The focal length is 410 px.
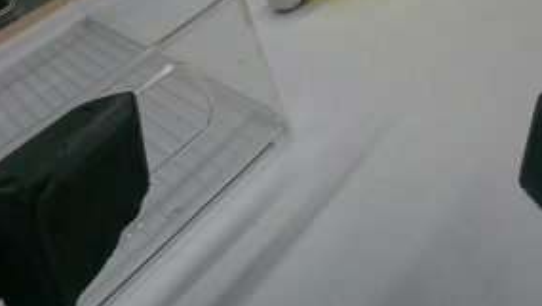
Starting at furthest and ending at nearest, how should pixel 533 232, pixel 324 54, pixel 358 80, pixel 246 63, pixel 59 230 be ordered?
pixel 324 54 → pixel 358 80 → pixel 246 63 → pixel 533 232 → pixel 59 230

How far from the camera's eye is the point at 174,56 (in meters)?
0.14

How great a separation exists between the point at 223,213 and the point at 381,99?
0.303 feet

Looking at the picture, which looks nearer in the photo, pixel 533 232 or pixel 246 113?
pixel 533 232

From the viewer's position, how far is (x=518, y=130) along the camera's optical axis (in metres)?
0.16

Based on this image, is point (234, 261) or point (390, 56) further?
point (390, 56)

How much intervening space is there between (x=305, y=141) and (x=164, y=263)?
0.08 meters

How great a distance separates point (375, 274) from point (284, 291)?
3.3 centimetres

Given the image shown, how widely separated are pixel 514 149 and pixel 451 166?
26mm

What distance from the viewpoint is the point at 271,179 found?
18.6 centimetres

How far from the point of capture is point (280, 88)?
227 millimetres

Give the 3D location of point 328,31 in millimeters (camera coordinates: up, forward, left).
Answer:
(76, 250, -36)

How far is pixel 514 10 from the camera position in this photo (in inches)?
8.42

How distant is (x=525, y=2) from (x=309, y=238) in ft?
0.60

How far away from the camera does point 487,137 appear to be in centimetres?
16.6

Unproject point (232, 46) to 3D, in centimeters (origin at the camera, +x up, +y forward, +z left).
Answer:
(4.0, 15.4, 1.4)

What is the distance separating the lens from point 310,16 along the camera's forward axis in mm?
266

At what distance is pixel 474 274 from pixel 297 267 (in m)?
0.06

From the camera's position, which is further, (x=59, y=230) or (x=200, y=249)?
(x=200, y=249)

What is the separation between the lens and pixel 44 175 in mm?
68

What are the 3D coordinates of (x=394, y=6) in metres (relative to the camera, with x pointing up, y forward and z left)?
(0.092, 0.248, -0.077)

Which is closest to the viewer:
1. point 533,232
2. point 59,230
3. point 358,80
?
point 59,230

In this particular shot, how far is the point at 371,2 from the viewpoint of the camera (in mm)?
258
